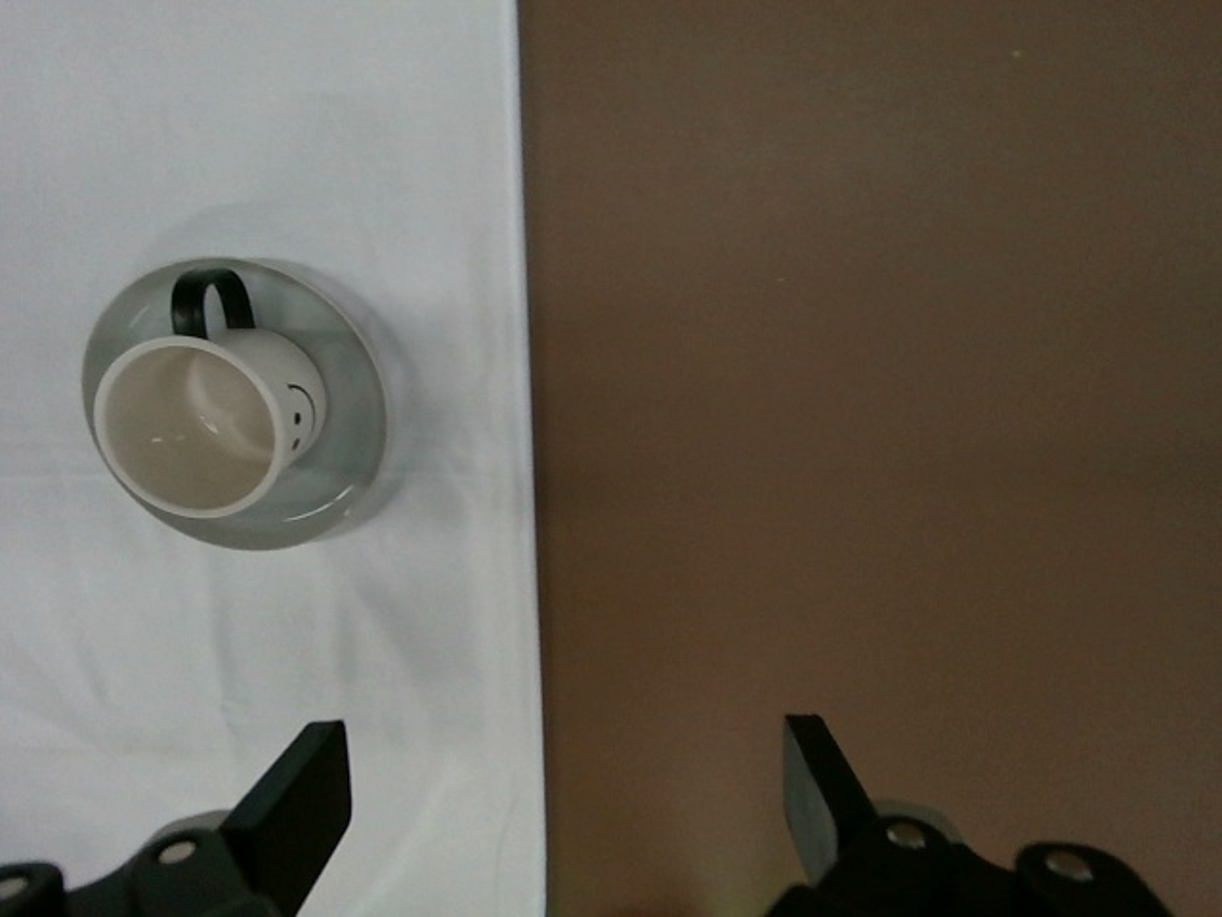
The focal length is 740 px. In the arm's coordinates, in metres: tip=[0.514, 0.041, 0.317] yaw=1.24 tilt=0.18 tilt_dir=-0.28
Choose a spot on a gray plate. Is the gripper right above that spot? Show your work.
Gray plate: pixel (316, 495)
Where the gripper would land: (588, 410)
Error right in the picture ≈ -0.177 m
Error up in the picture ≈ -0.051 m
Picture right, in the arm's axes = (cos(yaw), sin(yaw)) = (cos(1.24), sin(1.24)) = (0.325, 0.946)
Picture up, in the arm's axes = (-sin(yaw), cos(yaw)) = (-0.946, 0.325)
Move = error right * picture right + error up * picture up = -0.177 * (0.325, 0.946) + (-0.051) * (-0.946, 0.325) = (-0.009, -0.184) m
Goal = tip + move = (0.514, 0.041) + (-0.009, -0.184) = (0.505, -0.143) m
Length of the move = sqrt((-0.009)^2 + (-0.184)^2) = 0.184 m
Lined up (within 0.02 m)? 0.184 >= 0.02, so no
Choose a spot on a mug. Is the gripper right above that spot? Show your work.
Mug: pixel (201, 419)
Where the gripper would land: (588, 410)
Error right in the picture ≈ -0.240 m
Error up in the picture ≈ 0.001 m
Picture right, in the arm's axes = (cos(yaw), sin(yaw)) = (cos(1.24), sin(1.24)) = (0.325, 0.946)
Picture up, in the arm's axes = (-sin(yaw), cos(yaw)) = (-0.946, 0.325)
Move = error right * picture right + error up * picture up = -0.240 * (0.325, 0.946) + 0.001 * (-0.946, 0.325) = (-0.079, -0.227) m
Goal = tip + move = (0.514, 0.041) + (-0.079, -0.227) = (0.435, -0.186) m
Length of the move = sqrt((-0.079)^2 + (-0.227)^2) = 0.240 m
Lined up (within 0.02 m)? 0.240 >= 0.02, so no
